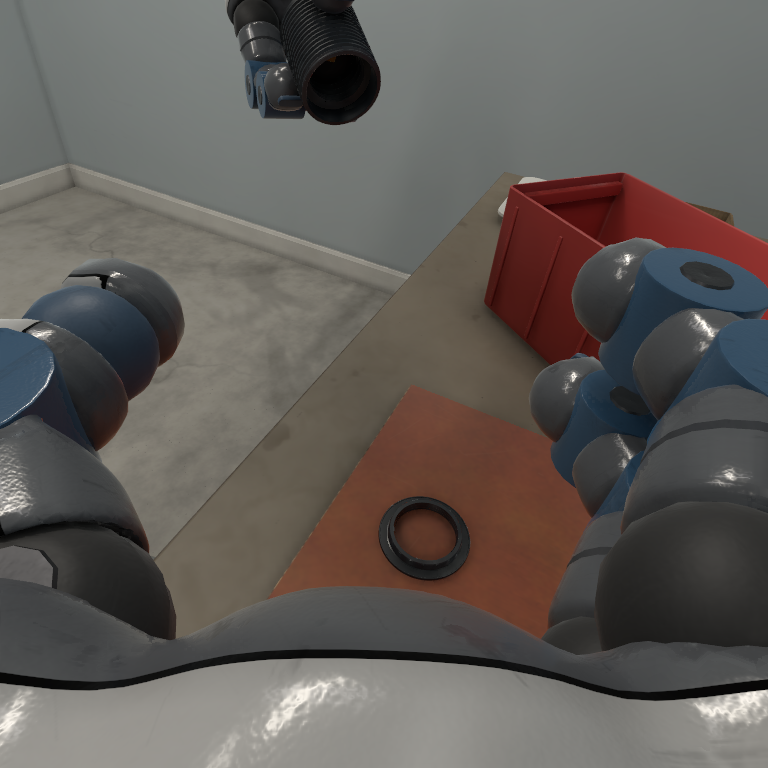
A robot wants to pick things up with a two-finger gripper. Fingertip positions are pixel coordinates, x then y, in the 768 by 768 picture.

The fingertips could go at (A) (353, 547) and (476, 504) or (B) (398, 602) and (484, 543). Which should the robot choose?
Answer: A

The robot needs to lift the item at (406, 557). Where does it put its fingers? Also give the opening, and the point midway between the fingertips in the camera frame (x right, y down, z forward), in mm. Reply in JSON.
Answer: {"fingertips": [[372, 519], [478, 554]], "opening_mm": 67, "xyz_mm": [25, 94, 311]}

